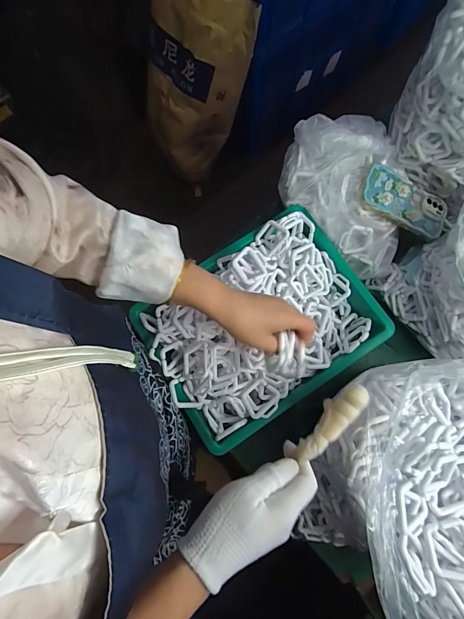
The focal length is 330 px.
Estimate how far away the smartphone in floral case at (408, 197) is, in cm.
54.2
